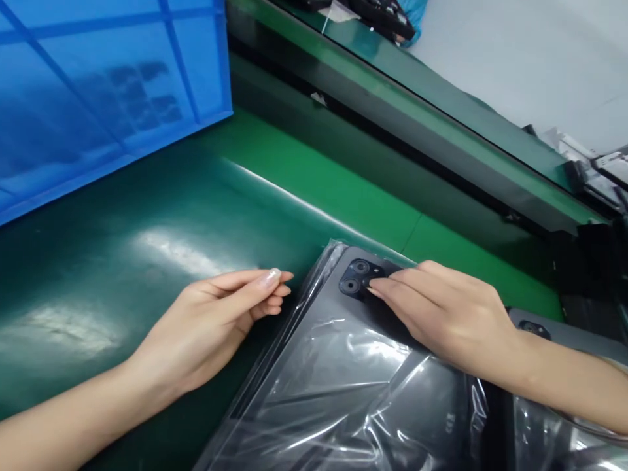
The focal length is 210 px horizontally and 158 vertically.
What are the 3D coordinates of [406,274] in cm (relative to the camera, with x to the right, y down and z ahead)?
(6.6, 3.7, 14.3)

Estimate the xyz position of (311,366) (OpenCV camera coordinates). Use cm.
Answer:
(-0.1, 12.1, 14.5)

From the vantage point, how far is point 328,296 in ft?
0.552

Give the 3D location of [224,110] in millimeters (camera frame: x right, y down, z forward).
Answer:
(-129, -238, 312)

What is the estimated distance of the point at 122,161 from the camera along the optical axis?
252 millimetres

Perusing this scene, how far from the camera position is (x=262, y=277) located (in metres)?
0.159

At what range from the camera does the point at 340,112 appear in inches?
17.59

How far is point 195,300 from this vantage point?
6.03 inches

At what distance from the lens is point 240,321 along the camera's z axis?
17.6 centimetres

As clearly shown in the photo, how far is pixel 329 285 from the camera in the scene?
17.3cm

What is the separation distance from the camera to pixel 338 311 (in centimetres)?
16.4

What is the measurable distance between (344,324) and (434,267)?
0.090 meters

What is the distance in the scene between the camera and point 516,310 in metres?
0.174
